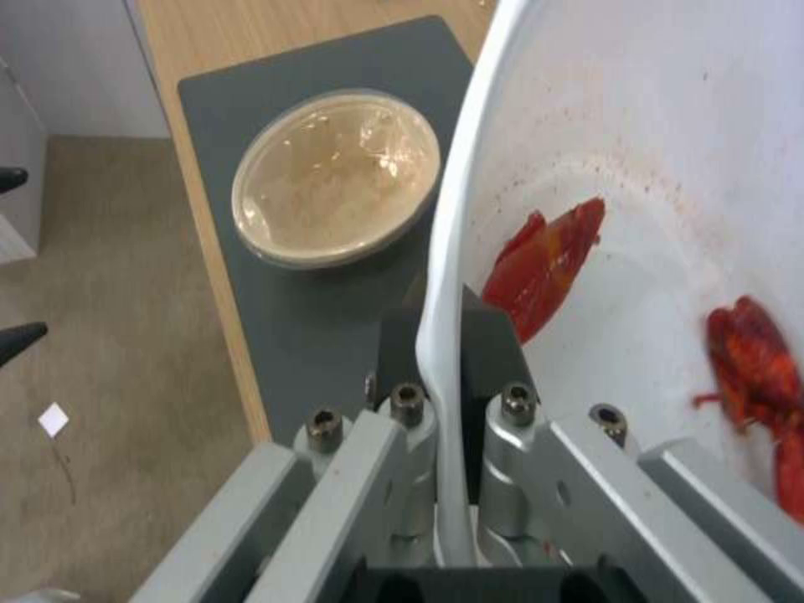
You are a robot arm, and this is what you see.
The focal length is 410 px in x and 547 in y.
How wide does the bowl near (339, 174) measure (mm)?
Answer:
The bowl near (339, 174): about 214 mm.
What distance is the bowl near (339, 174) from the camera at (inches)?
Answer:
17.7 in, roughly.
